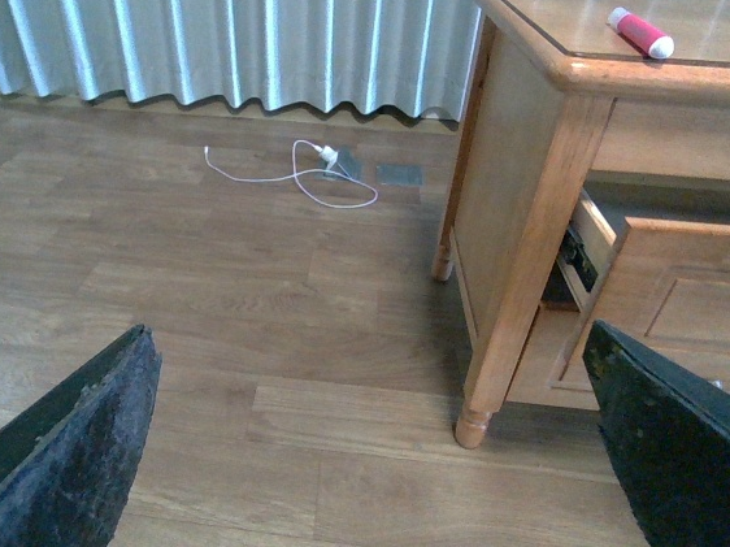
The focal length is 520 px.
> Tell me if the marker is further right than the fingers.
Yes
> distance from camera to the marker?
The marker lies at roughly 41 centimetres from the camera.
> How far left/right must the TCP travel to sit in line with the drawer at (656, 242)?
In the left-right direction, the drawer at (656, 242) is displaced from the claw by 26 centimetres to the right.
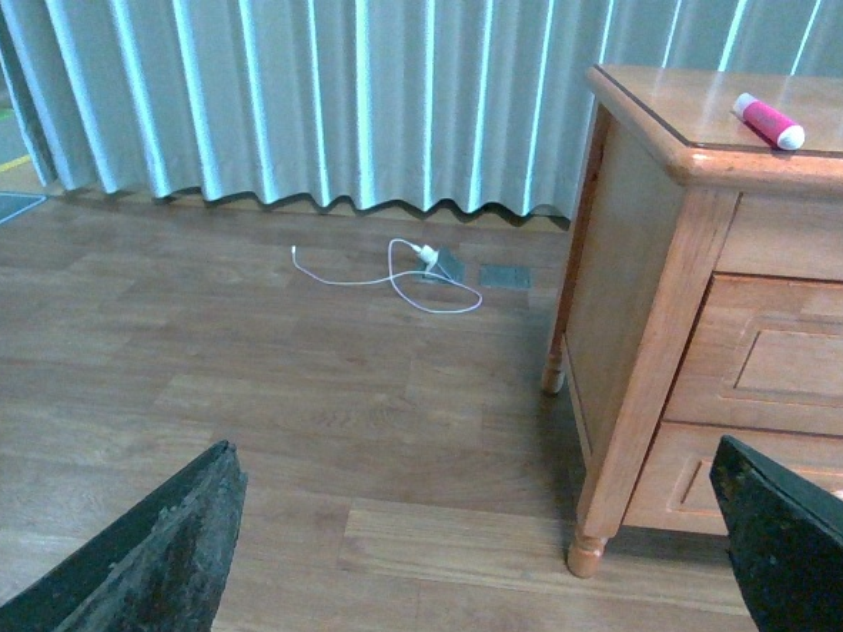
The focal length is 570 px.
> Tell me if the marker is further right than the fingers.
Yes
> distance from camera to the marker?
The marker lies at roughly 41 centimetres from the camera.
